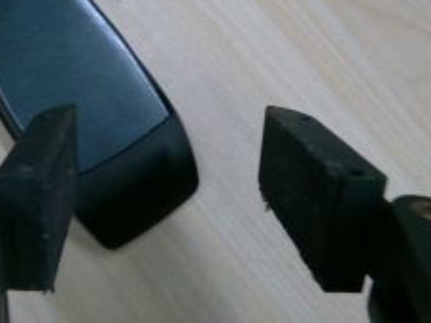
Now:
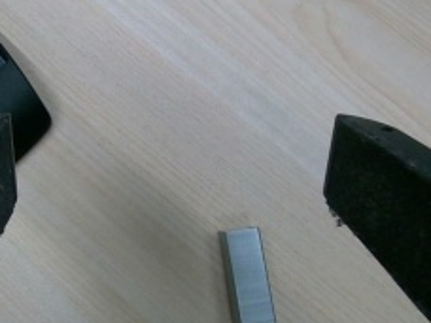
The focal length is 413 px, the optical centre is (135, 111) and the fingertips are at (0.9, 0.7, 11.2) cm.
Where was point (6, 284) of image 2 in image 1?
out of view
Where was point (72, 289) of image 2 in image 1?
out of view
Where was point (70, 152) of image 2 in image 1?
[211, 224]
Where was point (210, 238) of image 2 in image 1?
out of view
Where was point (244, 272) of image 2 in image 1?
out of view
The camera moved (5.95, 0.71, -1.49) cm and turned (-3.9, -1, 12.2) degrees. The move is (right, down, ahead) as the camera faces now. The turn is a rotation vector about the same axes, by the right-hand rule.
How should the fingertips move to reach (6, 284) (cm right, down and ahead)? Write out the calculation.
Match in image 1: out of view, so can't triangulate
Estimated depth ≈ 14.4 cm
Right of the camera = (x - centre x) * depth / focal length = (6 - 135) * 14.4 / 413 = -4.5 cm
Down from the camera = (y - centre y) * depth / focal length = (284 - 111) * 14.4 / 413 = 6.0 cm
Offset = (right, down, depth) - fingertips = (-4.5, 6.0, 14.4) - (0.9, 0.7, 11.2) = (-5.4, 5.3, 3.2) cm
Would closing now pinch that exact spot? no
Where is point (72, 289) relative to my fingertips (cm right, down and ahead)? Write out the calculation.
Match in image 1: out of view, so can't triangulate
Estimated depth ≈ 14.5 cm
Right of the camera = (x - centre x) * depth / focal length = (72 - 135) * 14.5 / 413 = -2.2 cm
Down from the camera = (y - centre y) * depth / focal length = (289 - 111) * 14.5 / 413 = 6.2 cm
Offset = (right, down, depth) - fingertips = (-2.2, 6.2, 14.5) - (0.9, 0.7, 11.2) = (-3.1, 5.5, 3.3) cm
Would closing now pinch that exact spot? no
